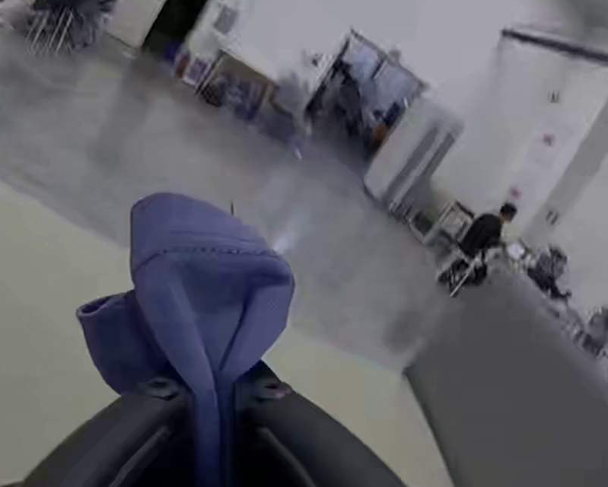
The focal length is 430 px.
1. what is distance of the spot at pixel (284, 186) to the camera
4.609 metres.
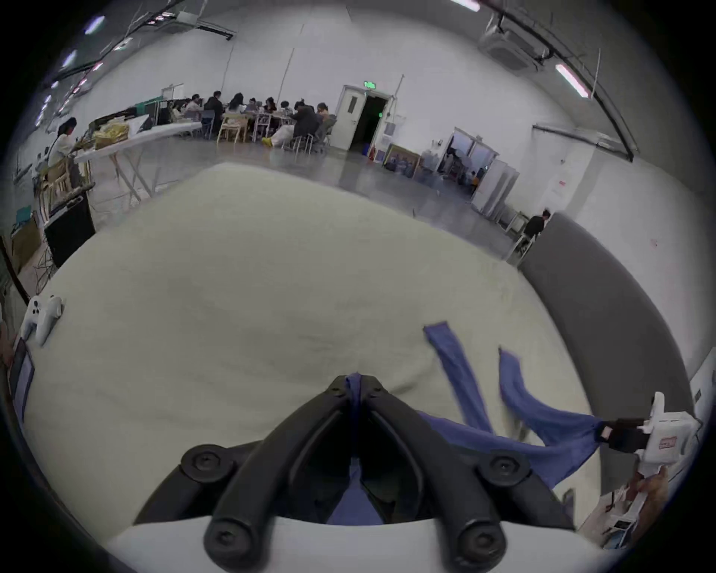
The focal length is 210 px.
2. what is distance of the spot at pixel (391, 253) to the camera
0.689 metres.
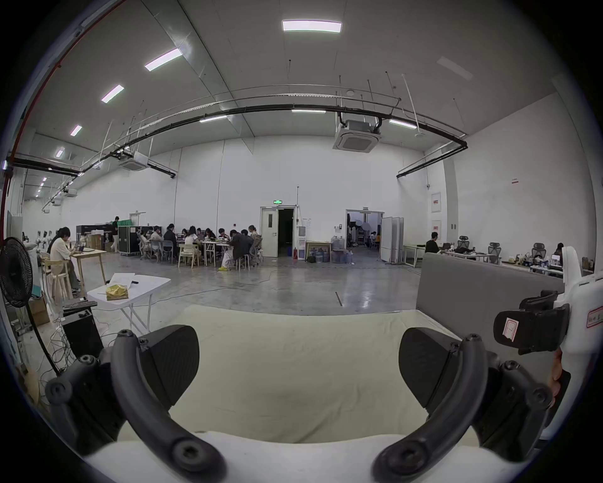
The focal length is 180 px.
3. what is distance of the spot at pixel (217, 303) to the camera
2.521 metres.
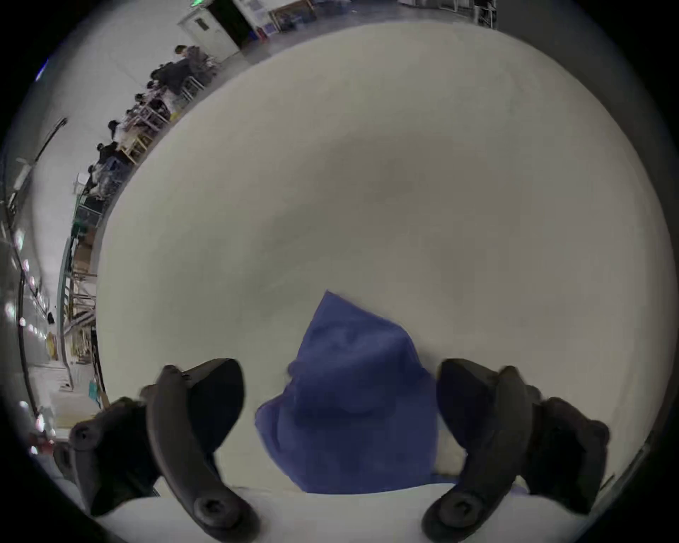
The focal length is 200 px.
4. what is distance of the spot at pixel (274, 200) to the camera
0.195 metres.
